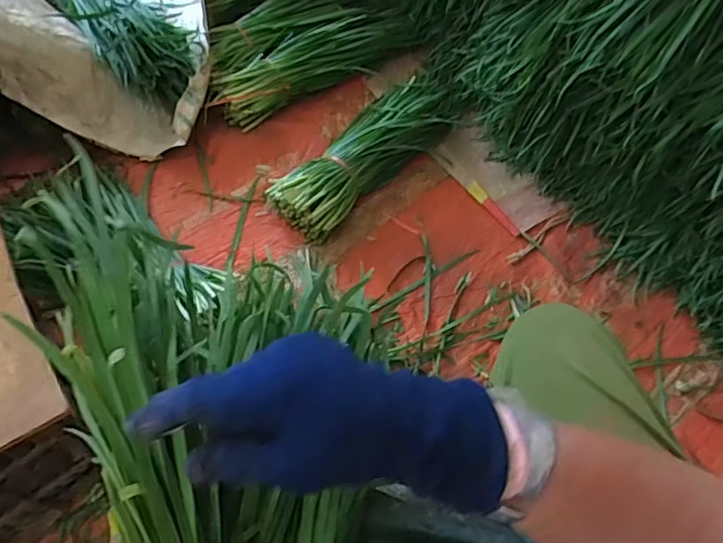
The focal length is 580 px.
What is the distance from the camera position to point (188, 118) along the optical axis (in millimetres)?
1027

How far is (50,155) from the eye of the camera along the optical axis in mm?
1068

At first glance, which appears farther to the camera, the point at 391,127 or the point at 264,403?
the point at 391,127

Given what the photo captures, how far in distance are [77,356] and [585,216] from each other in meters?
0.906

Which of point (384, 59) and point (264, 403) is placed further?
point (384, 59)

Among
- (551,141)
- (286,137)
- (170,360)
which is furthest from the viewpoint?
(286,137)

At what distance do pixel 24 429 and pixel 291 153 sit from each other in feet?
2.226

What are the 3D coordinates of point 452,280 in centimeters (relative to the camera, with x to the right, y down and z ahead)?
(15.3, 1.6, 97.8)

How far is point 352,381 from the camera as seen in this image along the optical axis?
0.281 meters

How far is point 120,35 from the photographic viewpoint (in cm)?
103.0

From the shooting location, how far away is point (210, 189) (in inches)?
41.54

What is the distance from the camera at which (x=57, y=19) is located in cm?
103.2

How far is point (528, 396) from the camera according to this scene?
548 mm

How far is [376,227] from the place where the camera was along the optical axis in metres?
1.020

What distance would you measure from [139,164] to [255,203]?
9.63 inches

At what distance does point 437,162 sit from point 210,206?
0.429 metres

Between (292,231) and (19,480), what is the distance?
21.10 inches

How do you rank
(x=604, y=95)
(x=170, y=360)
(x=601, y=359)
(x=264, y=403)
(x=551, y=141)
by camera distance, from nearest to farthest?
(x=264, y=403) → (x=170, y=360) → (x=601, y=359) → (x=604, y=95) → (x=551, y=141)

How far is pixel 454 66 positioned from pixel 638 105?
0.386m

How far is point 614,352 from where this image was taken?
0.542 m

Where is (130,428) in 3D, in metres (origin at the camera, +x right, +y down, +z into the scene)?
(-0.114, 0.077, 0.285)

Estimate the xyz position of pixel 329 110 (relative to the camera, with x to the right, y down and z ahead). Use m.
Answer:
(-0.064, -0.319, 1.148)
